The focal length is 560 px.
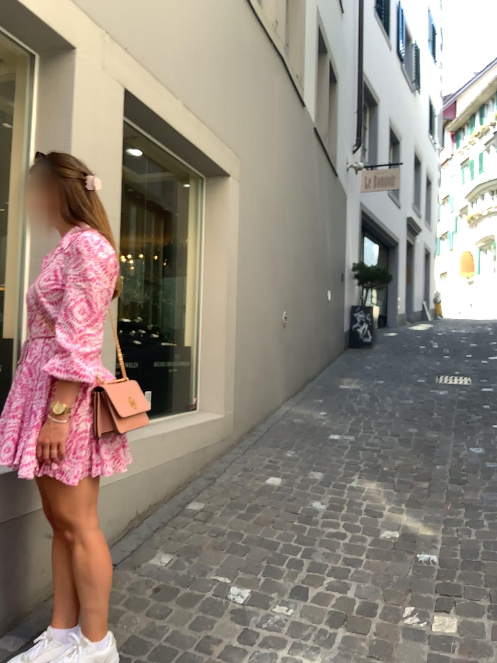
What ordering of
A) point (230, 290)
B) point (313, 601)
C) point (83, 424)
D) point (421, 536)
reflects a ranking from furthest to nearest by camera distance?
point (230, 290) → point (421, 536) → point (313, 601) → point (83, 424)

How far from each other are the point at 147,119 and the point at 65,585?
2401 millimetres

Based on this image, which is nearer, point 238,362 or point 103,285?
point 103,285

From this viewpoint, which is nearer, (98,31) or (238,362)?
(98,31)

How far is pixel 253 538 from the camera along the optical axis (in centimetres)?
273

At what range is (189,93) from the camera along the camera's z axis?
340cm

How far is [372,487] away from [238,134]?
267cm

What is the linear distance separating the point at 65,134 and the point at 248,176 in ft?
7.25

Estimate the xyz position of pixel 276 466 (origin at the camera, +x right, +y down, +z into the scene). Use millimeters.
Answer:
(183, 909, 3709)

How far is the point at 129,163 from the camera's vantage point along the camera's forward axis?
4.35m

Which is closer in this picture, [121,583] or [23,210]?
[121,583]

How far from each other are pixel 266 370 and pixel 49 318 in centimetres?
313

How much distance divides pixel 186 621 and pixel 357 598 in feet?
2.27

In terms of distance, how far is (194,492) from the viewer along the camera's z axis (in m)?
3.26

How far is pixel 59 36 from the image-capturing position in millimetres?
2307

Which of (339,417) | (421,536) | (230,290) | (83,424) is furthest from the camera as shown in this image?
(339,417)

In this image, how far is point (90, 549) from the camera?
5.92ft

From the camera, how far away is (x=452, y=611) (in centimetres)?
216

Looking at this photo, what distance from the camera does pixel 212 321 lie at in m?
4.01

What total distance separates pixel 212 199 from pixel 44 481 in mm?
2708

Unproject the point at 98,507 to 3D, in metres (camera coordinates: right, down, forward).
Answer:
(-0.72, 0.85, 2.65)

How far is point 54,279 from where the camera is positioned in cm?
174

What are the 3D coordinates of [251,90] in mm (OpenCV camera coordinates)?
(12, -1890, 4410)
